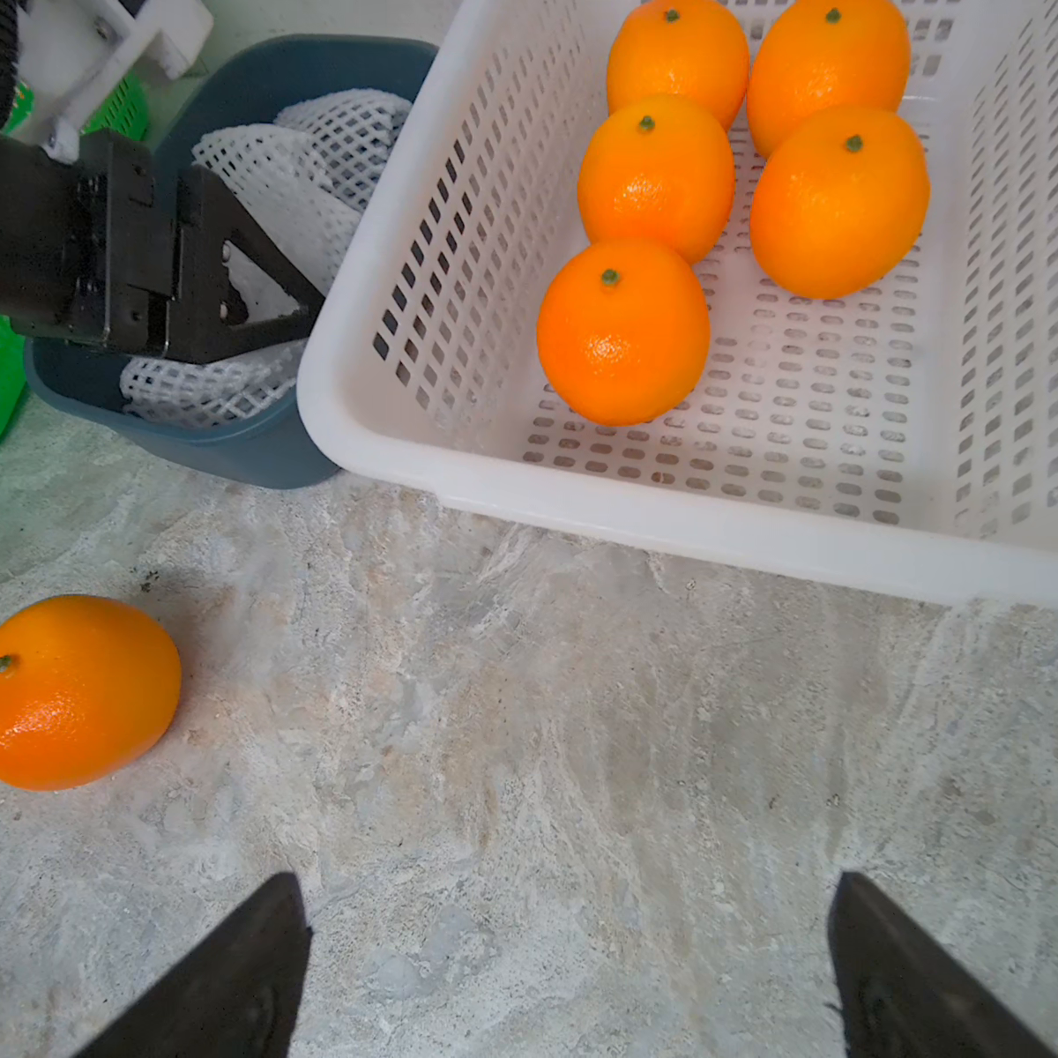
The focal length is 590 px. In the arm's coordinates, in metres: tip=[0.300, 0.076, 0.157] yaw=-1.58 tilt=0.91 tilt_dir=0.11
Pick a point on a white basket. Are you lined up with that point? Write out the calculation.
White basket: pixel (790, 542)
Spot straight below the gripper: (617, 878)
Offset right in the picture ≈ 0.054 m
Offset up in the picture ≈ 0.077 m
Picture right, in the arm's axes = (cos(yaw), sin(yaw)) = (cos(-1.58), sin(-1.58)) = (-0.009, -1.000)
Picture up, in the arm's axes = (-sin(yaw), cos(yaw)) = (1.000, -0.009)
Move = offset right · picture right + offset up · picture up = 0.054 · (-0.009, -1.000) + 0.077 · (1.000, -0.009) = (0.077, -0.055) m
New position = tip + move = (0.300, 0.076) + (0.077, -0.055) = (0.377, 0.021) m
Distance to move = √(0.077² + (-0.055)²) = 0.095 m
Lined up (within 0.02 m)? 0.095 ≥ 0.02, so no
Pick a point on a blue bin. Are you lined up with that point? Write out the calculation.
Blue bin: pixel (214, 448)
Spot straight below the gripper: (617, 878)
Offset right in the picture ≈ -0.165 m
Offset up in the picture ≈ 0.155 m
Picture right, in the arm's axes = (cos(yaw), sin(yaw)) = (cos(-1.58), sin(-1.58)) = (-0.009, -1.000)
Picture up, in the arm's axes = (-sin(yaw), cos(yaw)) = (1.000, -0.009)
Move = offset right · picture right + offset up · picture up = -0.165 · (-0.009, -1.000) + 0.155 · (1.000, -0.009) = (0.156, 0.164) m
New position = tip + move = (0.300, 0.076) + (0.156, 0.164) = (0.456, 0.240) m
Distance to move = √(0.156² + 0.164²) = 0.226 m
Lined up (within 0.02 m)? 0.226 ≥ 0.02, so no
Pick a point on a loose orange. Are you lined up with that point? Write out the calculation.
Loose orange: pixel (69, 691)
Spot straight below the gripper: (617, 878)
Offset right in the picture ≈ -0.210 m
Offset up in the picture ≈ 0.060 m
Picture right, in the arm's axes = (cos(yaw), sin(yaw)) = (cos(-1.58), sin(-1.58)) = (-0.009, -1.000)
Picture up, in the arm's axes = (-sin(yaw), cos(yaw)) = (1.000, -0.009)
Move = offset right · picture right + offset up · picture up = -0.210 · (-0.009, -1.000) + 0.060 · (1.000, -0.009) = (0.062, 0.209) m
New position = tip + move = (0.300, 0.076) + (0.062, 0.209) = (0.362, 0.285) m
Distance to move = √(0.062² + 0.209²) = 0.218 m
Lined up (within 0.02 m)? 0.218 ≥ 0.02, so no
